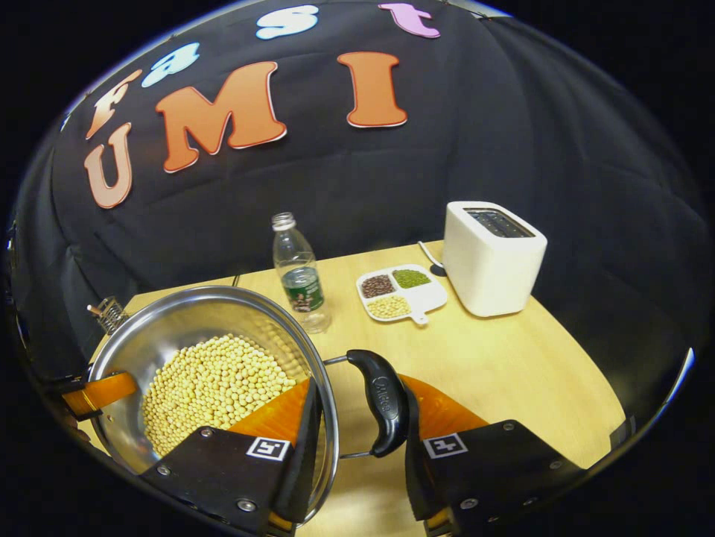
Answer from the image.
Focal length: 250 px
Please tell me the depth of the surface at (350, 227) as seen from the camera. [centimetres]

63.7

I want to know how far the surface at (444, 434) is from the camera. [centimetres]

6.8

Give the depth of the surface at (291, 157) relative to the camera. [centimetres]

49.9

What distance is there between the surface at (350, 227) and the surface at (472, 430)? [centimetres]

61.1

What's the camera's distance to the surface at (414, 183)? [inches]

23.5

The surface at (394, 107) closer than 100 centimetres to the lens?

yes

